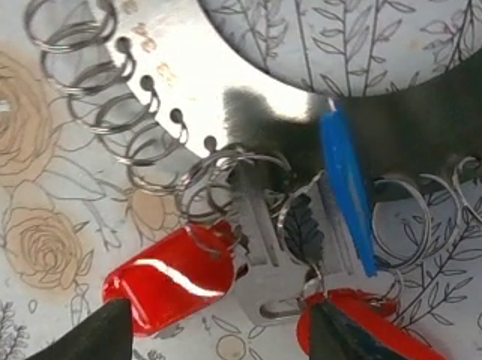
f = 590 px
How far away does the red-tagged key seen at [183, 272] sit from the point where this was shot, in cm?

15.7

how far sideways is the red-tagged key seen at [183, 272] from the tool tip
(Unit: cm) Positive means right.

-0.9

